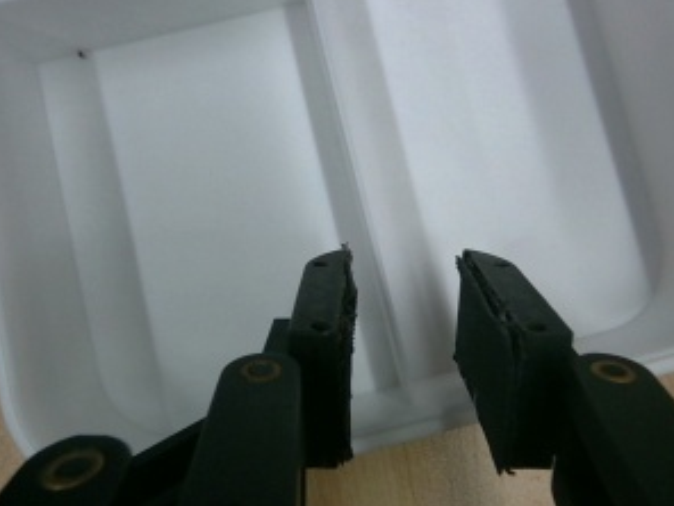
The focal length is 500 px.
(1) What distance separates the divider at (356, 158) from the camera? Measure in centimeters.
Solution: 13.0 cm
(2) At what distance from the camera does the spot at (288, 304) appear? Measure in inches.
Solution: 5.0 in
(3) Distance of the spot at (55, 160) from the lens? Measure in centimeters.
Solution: 13.4 cm
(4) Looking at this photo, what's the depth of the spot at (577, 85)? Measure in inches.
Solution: 5.1 in
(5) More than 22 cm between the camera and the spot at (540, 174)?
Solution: No
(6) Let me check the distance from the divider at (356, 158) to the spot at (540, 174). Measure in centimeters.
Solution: 4.9 cm
